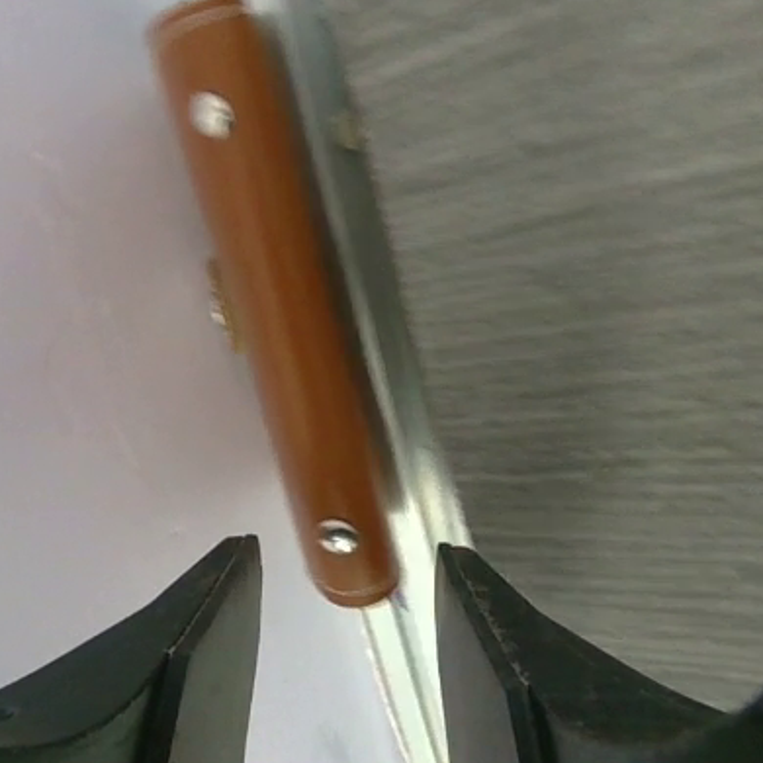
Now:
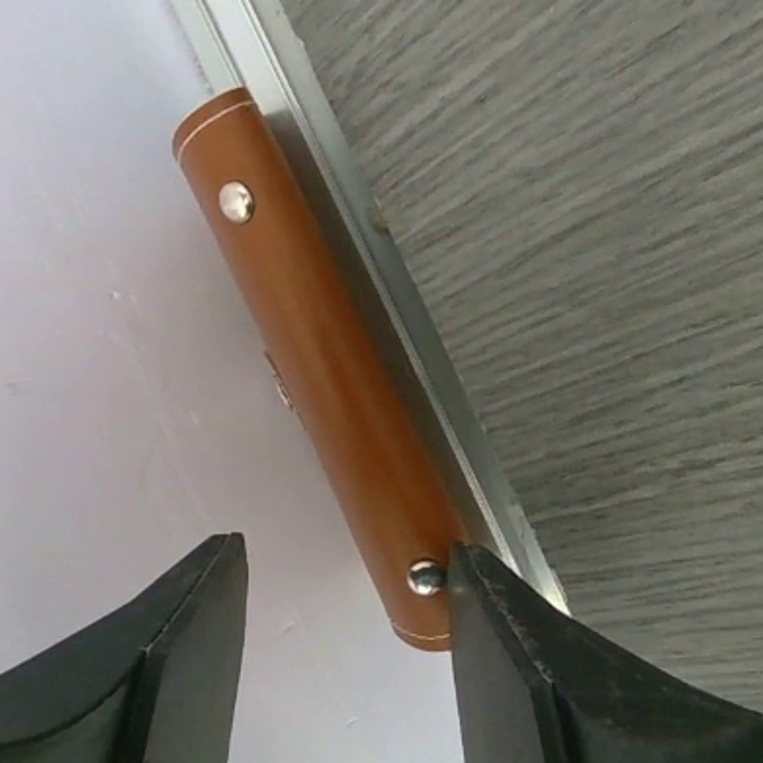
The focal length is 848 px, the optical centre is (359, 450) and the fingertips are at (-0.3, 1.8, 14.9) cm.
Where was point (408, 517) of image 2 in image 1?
[333, 469]
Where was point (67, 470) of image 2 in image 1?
out of view
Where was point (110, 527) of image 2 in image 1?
[11, 418]
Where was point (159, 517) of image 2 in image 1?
[60, 410]
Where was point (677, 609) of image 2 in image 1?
[577, 583]
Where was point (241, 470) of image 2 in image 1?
[154, 373]
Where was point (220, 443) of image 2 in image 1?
[134, 341]
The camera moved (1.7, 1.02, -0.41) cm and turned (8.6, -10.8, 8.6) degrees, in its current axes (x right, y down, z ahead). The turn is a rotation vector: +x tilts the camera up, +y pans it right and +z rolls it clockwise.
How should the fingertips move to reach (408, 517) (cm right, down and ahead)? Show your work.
Match in image 1: (333, 469)
Lens distortion: small
Corrected for the turn = (333, 469) rotated by (-8.6, 10.8, -8.6) degrees = (508, 590)
Parallax in x = 508 - 408 = 100 px
Pixels from centre = 508 - 359 = 149 px
Depth = (focal length * move right - pixels from centre * move ahead) / parallax = (848 * 1.7 - 149 * (-0.41)) / 100 = (1441.6 - (-61.09)) / 100 = 1502.69 / 100 = 15.0 cm
Right of the camera = (x - centre x) * depth / focal length = (408 - 359) * 15.0 / 848 = 0.9 cm
Down from the camera = (y - centre y) * depth / focal length = (517 - 450) * 15.0 / 848 = 1.2 cm
From the fingertips = (right, down, depth) - fingertips = (0.9, 1.2, 15.0) - (-0.3, 1.8, 14.9) = (1.2, -0.6, 0.1) cm
Between the fingers? maybe
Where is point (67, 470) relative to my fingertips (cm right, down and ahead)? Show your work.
Match in image 1: out of view, so can't triangulate
Depth ~ 17.1 cm
Right of the camera = (x - centre x) * depth / focal length = (67 - 359) * 17.1 / 848 = -5.9 cm
Down from the camera = (y - centre y) * depth / focal length = (470 - 450) * 17.1 / 848 = 0.4 cm
From the fingertips = (right, down, depth) - fingertips = (-5.9, 0.4, 17.1) - (-0.3, 1.8, 14.9) = (-5.6, -1.4, 2.2) cm
Between the fingers? no
